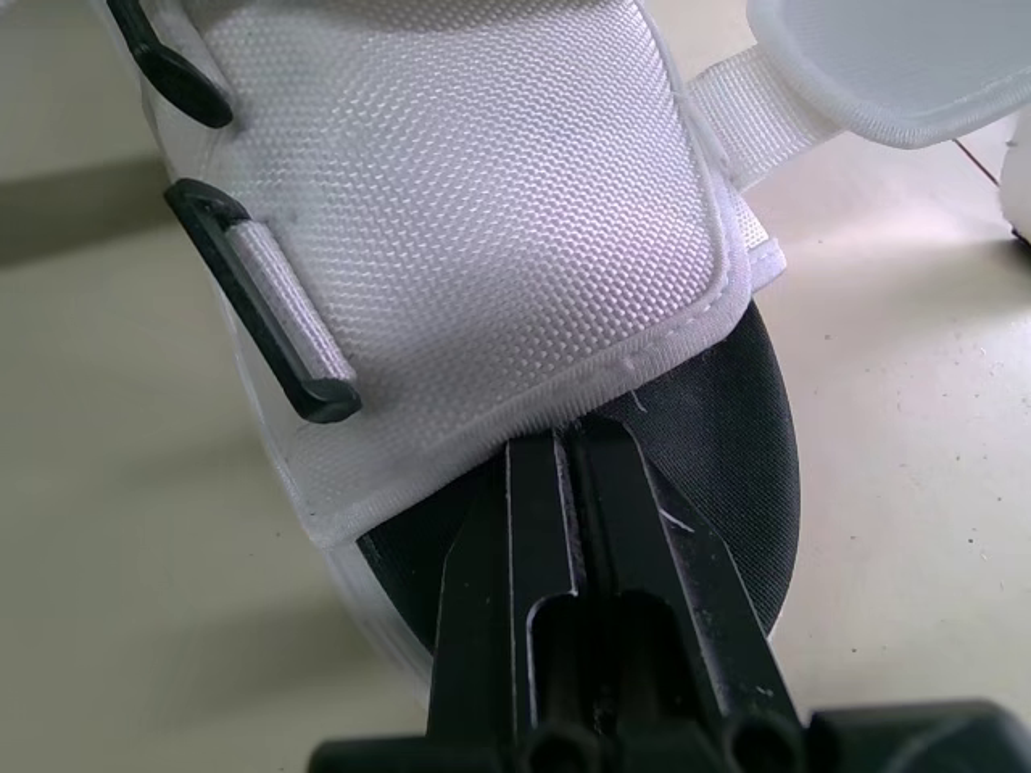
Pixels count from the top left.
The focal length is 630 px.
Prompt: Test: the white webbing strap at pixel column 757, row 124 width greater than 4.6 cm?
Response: No.

